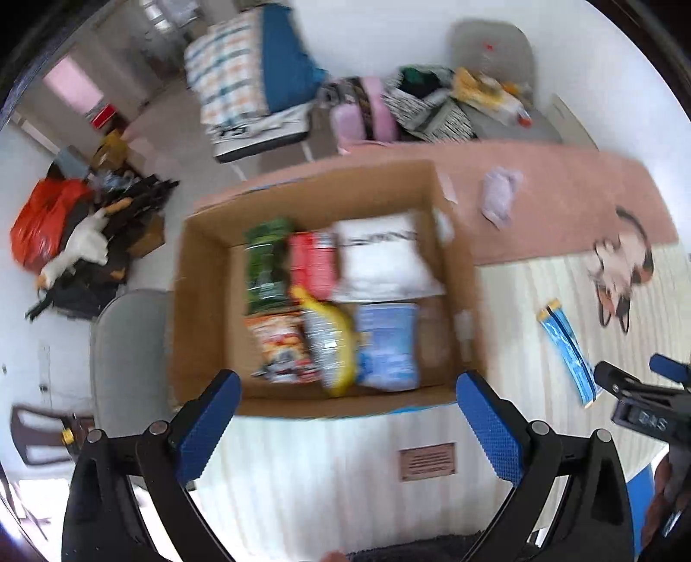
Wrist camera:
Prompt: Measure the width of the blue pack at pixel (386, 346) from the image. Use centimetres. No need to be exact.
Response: It measures about 6 cm.

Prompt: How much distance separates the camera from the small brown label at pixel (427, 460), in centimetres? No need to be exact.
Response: It's roughly 27 cm from the lens.

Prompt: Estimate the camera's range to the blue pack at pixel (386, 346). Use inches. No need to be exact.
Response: 11 in or so.

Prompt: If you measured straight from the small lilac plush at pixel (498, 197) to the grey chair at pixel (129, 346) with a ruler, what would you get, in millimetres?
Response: Somewhere around 605 mm.

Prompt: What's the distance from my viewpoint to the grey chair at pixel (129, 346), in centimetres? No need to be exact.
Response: Depth: 32 cm.

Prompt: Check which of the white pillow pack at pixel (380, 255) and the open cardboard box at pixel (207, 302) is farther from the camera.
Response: The open cardboard box is further away.

